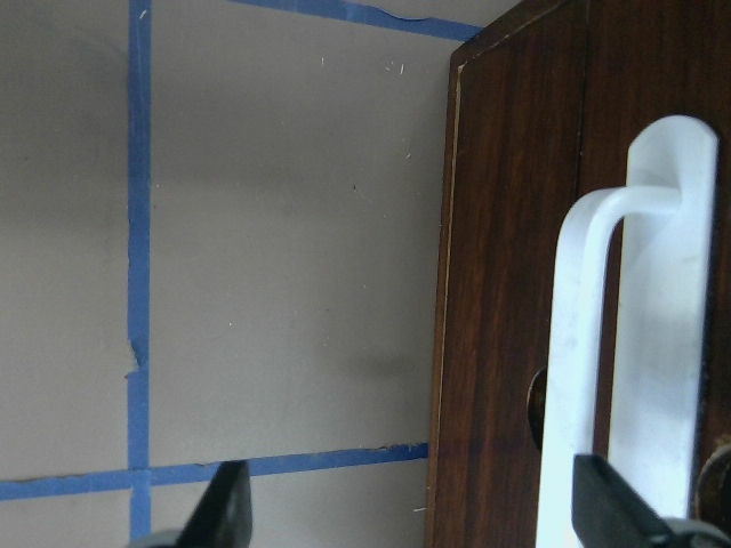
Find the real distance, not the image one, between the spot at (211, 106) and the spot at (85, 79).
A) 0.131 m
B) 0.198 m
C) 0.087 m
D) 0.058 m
D
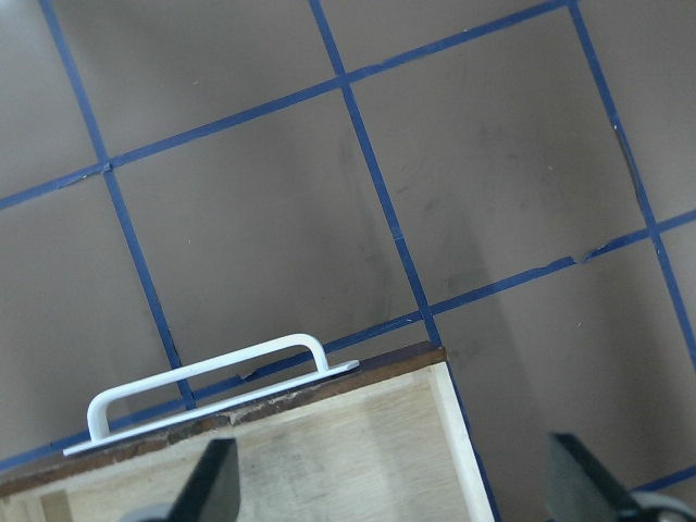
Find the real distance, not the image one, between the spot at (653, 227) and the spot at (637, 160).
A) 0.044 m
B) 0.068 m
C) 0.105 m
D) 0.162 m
B
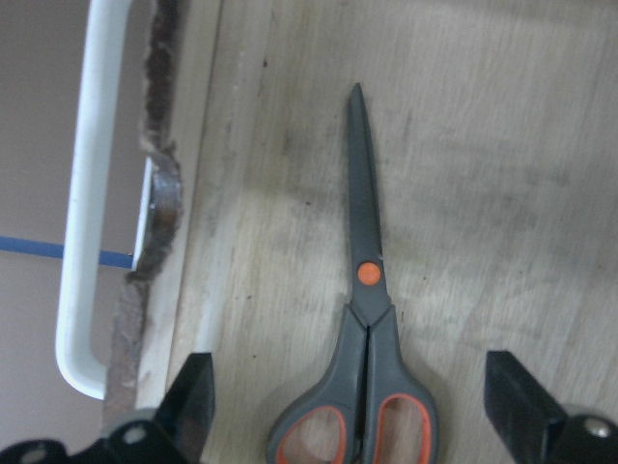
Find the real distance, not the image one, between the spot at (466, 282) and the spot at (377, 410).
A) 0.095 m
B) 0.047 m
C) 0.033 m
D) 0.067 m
D
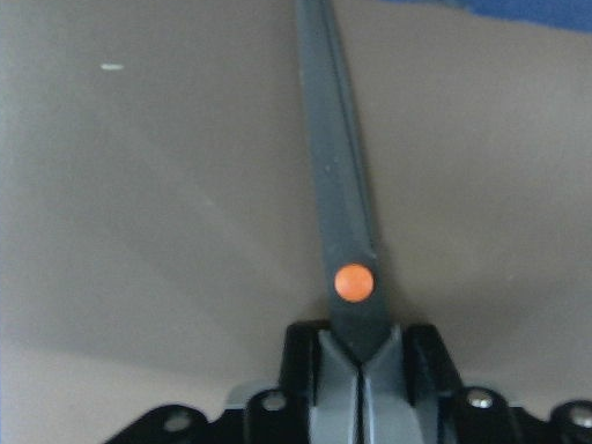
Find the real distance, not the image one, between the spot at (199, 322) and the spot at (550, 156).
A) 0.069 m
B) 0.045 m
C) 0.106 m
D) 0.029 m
C
